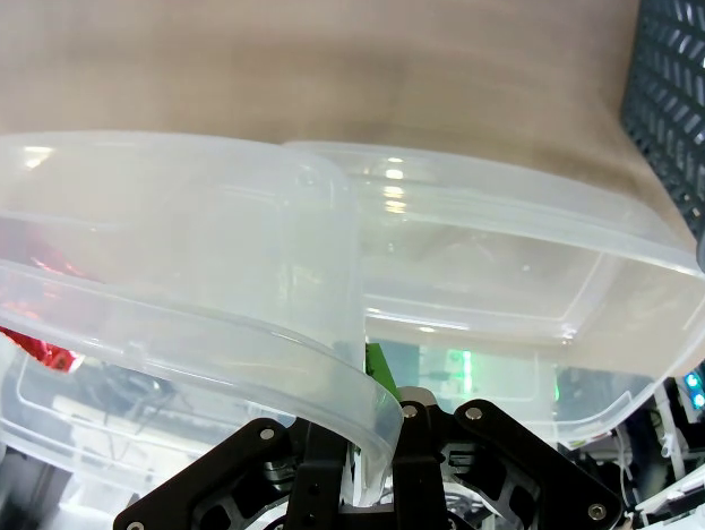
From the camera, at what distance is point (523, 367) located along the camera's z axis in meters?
0.369

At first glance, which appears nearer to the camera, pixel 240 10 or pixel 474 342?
pixel 240 10

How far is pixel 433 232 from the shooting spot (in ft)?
0.985

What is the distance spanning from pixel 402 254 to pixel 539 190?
118 millimetres

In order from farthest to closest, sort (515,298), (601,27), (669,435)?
1. (669,435)
2. (515,298)
3. (601,27)

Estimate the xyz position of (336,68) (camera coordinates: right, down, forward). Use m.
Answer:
(-0.009, -0.117, 0.226)

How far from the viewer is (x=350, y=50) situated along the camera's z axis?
0.713 feet

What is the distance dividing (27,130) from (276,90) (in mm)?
236

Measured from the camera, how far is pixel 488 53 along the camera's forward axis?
208 mm

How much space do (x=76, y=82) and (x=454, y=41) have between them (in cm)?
26.5

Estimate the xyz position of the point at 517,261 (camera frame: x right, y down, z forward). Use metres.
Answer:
(0.130, -0.004, 0.308)

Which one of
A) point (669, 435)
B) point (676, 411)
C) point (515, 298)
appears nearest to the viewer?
point (515, 298)

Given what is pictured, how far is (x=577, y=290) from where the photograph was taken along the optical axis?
32.0cm

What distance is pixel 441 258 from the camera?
315mm

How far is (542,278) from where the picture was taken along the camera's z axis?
1.037 ft

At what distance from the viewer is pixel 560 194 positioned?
0.235 metres

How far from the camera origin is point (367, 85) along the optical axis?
231mm

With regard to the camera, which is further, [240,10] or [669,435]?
[669,435]

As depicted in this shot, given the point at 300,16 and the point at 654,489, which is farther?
the point at 654,489

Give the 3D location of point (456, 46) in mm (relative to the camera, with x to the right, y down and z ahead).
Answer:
(59, -125, 208)

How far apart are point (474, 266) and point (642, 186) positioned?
0.148 m

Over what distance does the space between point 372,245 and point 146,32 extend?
0.225 meters

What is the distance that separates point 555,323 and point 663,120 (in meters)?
0.229
